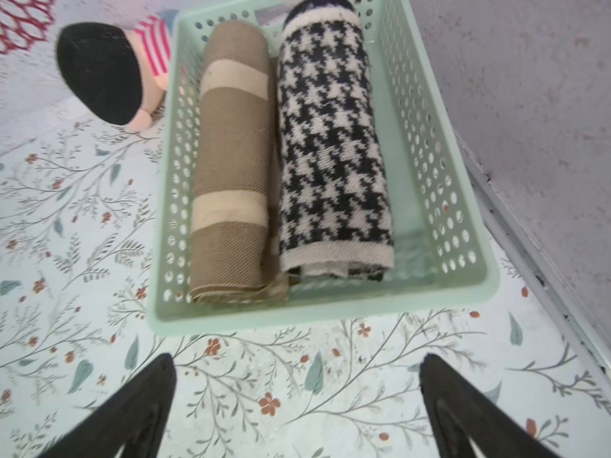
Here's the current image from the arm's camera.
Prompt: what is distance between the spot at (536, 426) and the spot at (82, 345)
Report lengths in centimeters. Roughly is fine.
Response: 44cm

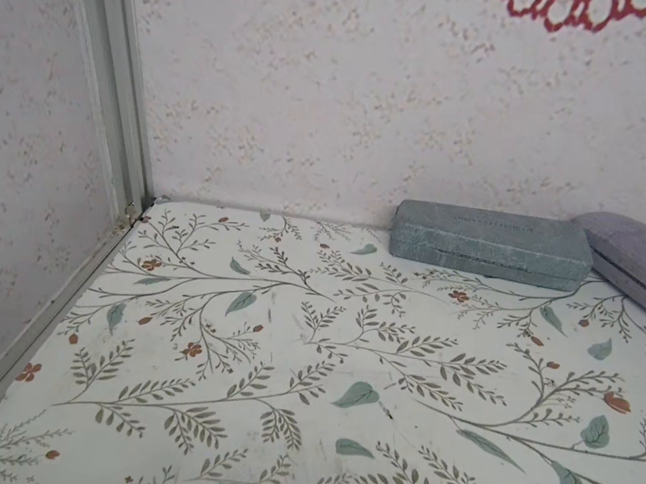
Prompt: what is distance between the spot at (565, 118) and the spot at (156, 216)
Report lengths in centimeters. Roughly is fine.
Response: 37cm

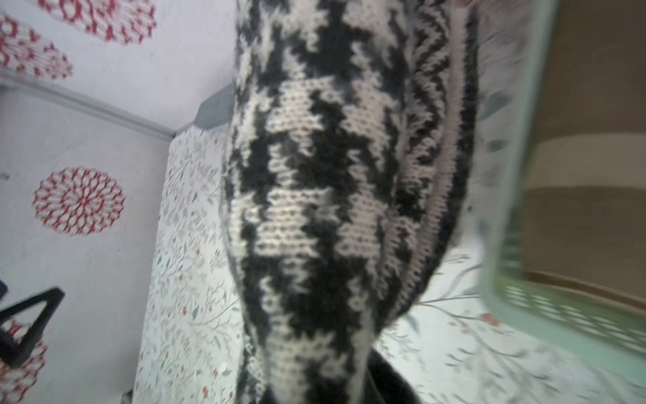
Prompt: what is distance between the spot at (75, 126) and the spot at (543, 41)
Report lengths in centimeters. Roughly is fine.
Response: 94cm

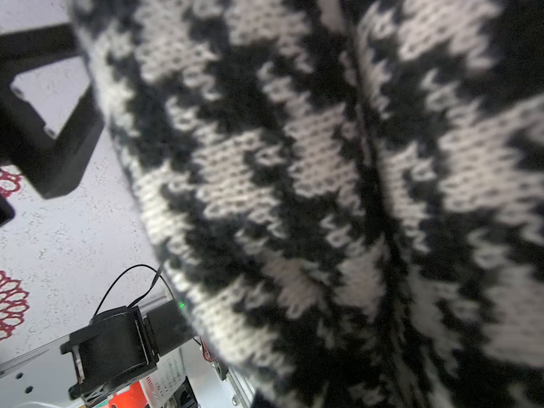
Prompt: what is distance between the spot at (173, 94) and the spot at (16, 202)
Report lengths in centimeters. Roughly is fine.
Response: 65cm

